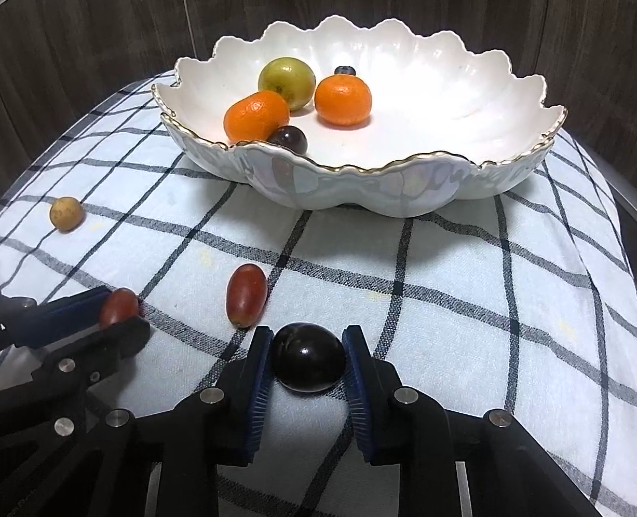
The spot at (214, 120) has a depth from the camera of 9 in.
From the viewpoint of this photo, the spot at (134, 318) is 5 in away.
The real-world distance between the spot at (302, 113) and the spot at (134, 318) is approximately 8 in.
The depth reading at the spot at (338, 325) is 5 in.
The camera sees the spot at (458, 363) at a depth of 5 in.
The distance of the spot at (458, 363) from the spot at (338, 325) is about 2 in.
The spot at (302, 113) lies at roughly 10 in from the camera.
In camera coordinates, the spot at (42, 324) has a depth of 4 in.
